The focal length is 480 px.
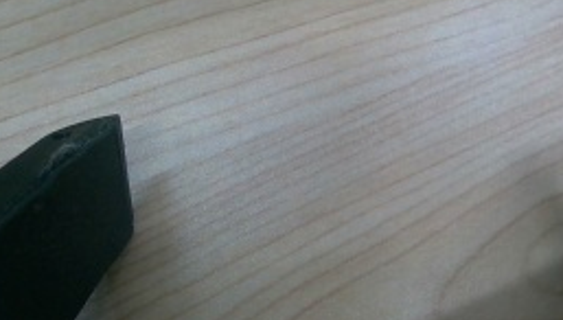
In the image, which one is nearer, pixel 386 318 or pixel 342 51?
pixel 386 318

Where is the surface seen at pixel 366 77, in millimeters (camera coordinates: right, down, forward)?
(20, -19, 108)

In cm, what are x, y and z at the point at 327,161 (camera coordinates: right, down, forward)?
(1.0, 0.0, 10.2)

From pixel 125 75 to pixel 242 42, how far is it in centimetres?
2.8

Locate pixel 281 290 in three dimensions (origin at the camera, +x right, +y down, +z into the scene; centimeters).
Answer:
(0.0, 2.5, 9.3)

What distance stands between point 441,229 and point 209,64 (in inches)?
2.50

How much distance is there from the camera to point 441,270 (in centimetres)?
9.2

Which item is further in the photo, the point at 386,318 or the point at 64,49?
the point at 64,49

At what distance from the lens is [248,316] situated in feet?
0.302

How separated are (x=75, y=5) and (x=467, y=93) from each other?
0.324ft

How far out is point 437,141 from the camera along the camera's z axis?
10.2 cm

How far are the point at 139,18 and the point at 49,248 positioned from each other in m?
0.070

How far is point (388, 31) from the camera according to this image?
112 millimetres

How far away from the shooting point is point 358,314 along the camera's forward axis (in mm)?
91

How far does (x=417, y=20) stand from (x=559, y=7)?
0.120 feet

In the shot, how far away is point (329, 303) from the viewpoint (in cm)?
9.2

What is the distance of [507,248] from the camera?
93mm

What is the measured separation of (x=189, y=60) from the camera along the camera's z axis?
113 mm

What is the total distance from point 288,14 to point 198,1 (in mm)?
23

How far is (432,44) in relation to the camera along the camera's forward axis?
0.110m

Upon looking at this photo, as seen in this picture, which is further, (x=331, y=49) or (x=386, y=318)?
(x=331, y=49)
